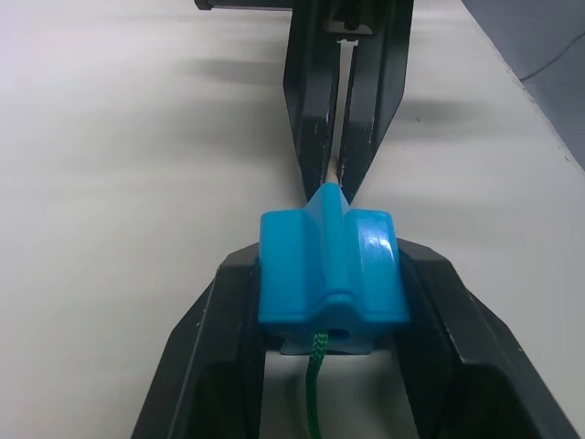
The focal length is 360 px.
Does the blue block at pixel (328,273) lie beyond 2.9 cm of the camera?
yes
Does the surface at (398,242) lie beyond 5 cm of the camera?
yes
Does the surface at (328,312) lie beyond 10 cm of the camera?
no
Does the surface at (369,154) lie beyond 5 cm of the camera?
yes
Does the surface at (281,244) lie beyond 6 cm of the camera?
yes
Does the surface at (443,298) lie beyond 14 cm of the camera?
no
